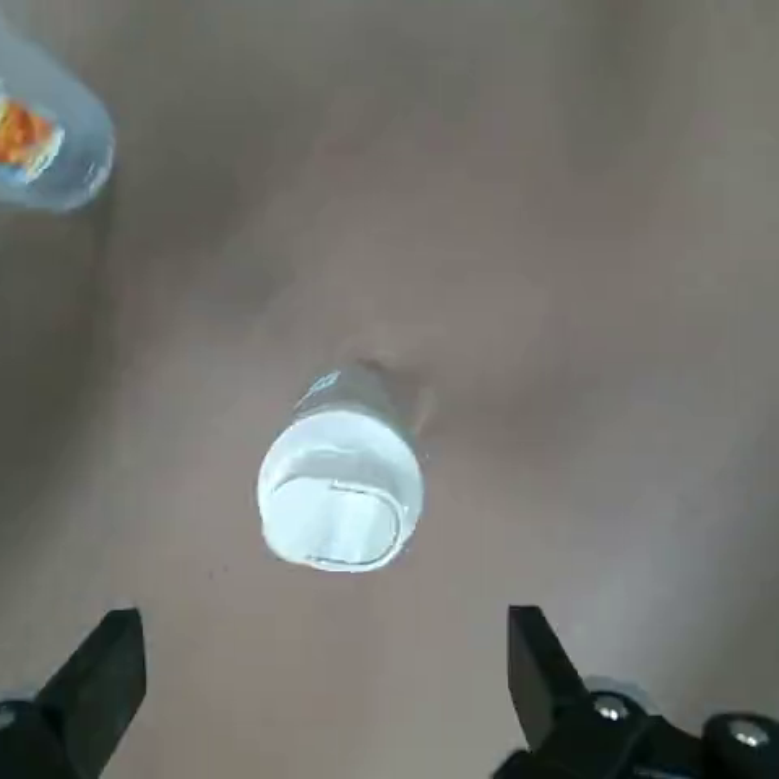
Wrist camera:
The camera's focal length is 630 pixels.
> Ignoring left-right and up-down, how far ahead of the fingers along the tool axis is the white cap at pixel (340,477) (centimeters)?
4.4cm.
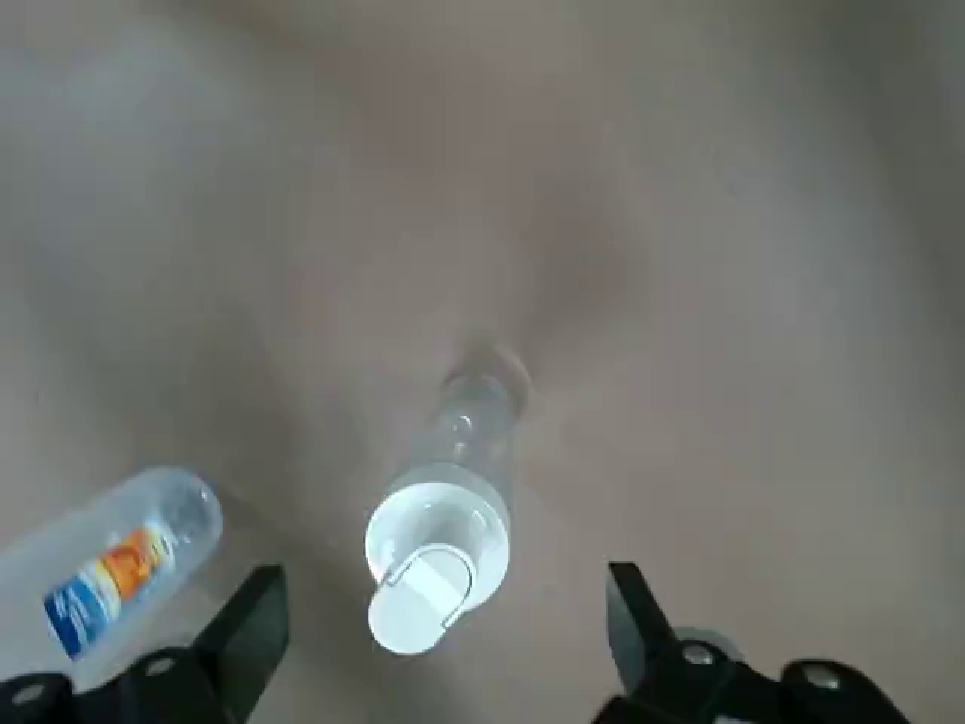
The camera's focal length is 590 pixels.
> Ignoring left-right and up-down, how far ahead of the fingers along the tool axis is the white flip cap at pixel (419,599) (centimeters)?
4.9cm.
